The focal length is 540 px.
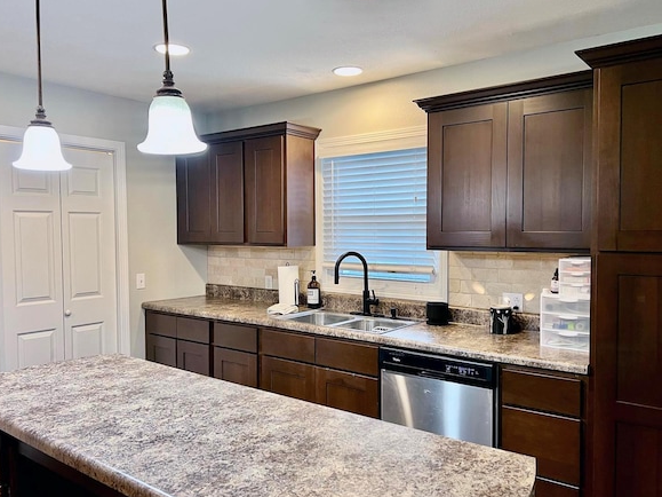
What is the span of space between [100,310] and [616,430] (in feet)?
11.1

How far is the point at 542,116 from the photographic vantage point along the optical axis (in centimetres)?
268

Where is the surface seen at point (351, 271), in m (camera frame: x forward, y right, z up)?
(3.81, 0.15, -0.17)

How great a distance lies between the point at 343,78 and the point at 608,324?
220 centimetres

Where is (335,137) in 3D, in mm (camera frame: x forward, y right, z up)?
(3833, 33, 789)

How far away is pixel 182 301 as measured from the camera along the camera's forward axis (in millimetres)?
4290

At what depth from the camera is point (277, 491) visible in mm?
1146

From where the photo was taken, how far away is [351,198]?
380 centimetres

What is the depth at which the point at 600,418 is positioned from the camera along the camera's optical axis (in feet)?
7.28

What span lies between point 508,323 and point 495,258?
42 cm

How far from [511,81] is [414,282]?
134 centimetres

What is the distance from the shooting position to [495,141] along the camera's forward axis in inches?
111

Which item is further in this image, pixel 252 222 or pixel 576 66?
pixel 252 222

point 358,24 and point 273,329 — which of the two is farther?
point 273,329

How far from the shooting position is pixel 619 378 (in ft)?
7.17

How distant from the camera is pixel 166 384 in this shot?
1974mm

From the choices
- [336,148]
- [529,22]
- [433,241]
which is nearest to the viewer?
[529,22]

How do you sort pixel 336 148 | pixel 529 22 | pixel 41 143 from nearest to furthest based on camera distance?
1. pixel 41 143
2. pixel 529 22
3. pixel 336 148

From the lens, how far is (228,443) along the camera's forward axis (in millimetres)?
1414

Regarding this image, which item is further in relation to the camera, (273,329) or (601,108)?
(273,329)

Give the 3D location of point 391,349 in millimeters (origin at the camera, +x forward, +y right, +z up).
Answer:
(2824, 320, -535)

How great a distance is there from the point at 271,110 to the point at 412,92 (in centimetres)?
126

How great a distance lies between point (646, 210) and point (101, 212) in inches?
136
